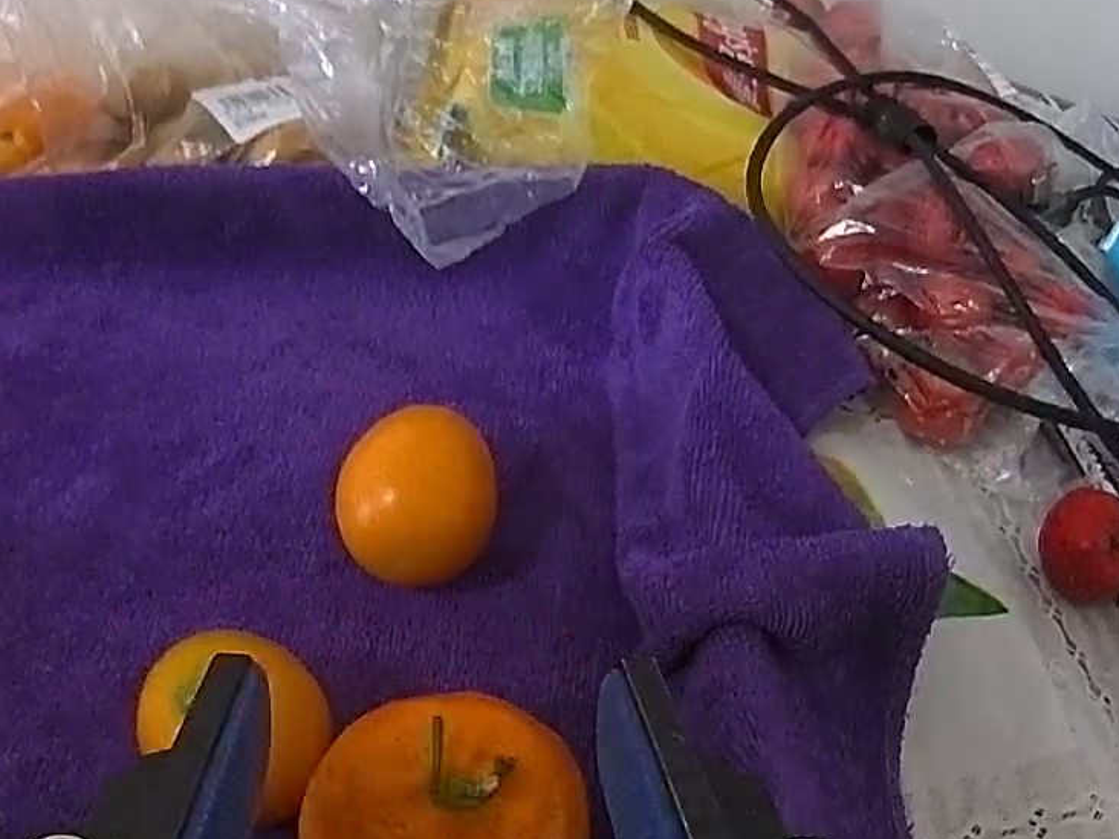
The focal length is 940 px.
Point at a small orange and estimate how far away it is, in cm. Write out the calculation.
Location: (411, 502)
Edge pixels: (415, 405), (415, 586)
Span in pixels = 586 - 405 = 181 px
Real span ~ 3.6 cm
Distance from the camera = focal length * real span / span in pixels = 940 * 3.6 / 181 = 18.7 cm
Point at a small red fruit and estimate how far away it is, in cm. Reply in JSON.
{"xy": [1083, 544], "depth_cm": 17.6}
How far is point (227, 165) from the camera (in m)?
0.258
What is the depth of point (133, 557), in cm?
19.9
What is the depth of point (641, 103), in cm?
26.2
